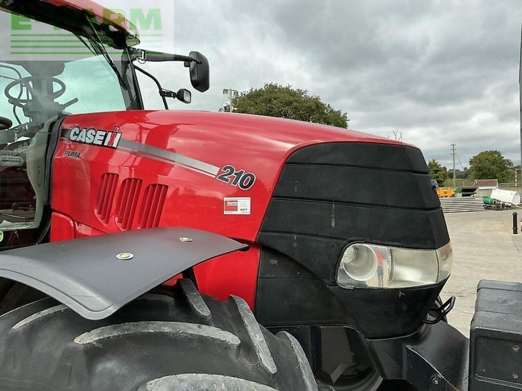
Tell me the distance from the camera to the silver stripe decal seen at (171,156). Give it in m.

3.26 m

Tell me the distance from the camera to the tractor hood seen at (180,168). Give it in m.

3.23 m

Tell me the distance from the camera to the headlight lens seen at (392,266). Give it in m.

2.99 m

